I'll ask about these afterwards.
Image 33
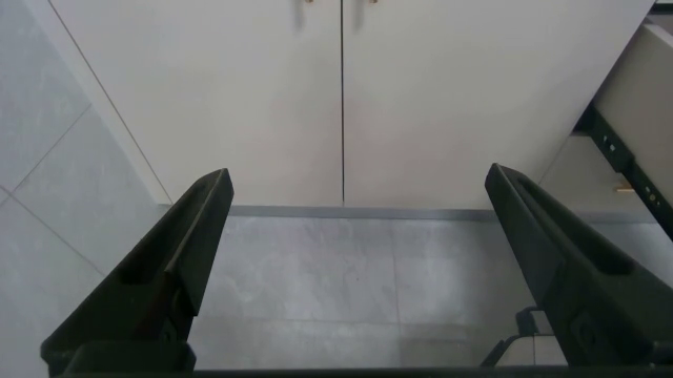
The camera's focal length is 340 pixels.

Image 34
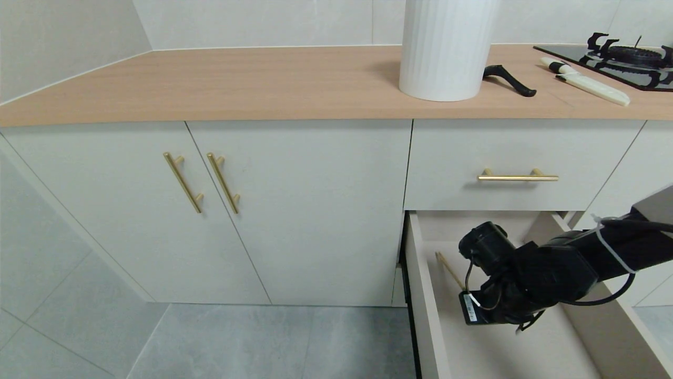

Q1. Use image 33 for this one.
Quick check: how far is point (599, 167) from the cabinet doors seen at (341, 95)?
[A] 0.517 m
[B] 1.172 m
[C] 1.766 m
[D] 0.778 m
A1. A

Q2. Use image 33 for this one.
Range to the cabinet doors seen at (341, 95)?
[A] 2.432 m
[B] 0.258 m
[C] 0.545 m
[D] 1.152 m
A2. C

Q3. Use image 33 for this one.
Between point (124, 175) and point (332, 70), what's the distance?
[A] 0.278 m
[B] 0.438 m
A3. B

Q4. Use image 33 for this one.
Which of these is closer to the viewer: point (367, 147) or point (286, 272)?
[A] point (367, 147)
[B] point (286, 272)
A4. A

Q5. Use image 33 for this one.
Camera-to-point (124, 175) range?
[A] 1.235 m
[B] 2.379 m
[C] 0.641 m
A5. C

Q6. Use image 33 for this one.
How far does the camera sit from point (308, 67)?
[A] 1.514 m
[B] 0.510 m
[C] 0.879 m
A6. B

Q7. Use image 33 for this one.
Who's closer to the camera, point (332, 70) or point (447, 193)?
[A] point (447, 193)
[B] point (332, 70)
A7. B

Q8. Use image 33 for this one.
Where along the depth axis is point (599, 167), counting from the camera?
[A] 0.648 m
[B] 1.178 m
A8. A

